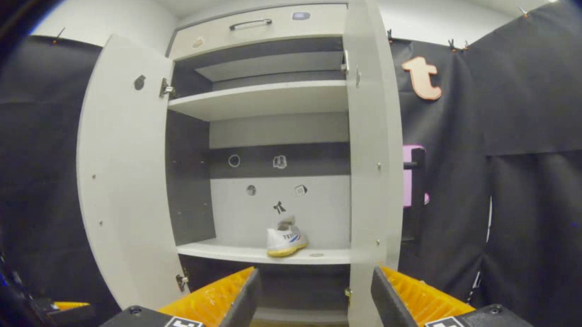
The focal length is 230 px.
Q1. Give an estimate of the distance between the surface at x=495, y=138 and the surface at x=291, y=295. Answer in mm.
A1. I'd say 1138 mm.

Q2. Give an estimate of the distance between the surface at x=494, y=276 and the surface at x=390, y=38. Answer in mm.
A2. I'd say 1556 mm.

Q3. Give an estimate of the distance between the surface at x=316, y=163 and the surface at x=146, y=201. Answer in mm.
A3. I'd say 524 mm.

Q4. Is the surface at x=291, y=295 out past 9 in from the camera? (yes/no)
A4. yes

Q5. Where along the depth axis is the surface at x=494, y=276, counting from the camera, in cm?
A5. It's 63.1 cm away.

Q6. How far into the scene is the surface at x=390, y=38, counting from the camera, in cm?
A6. 101.9 cm or so.

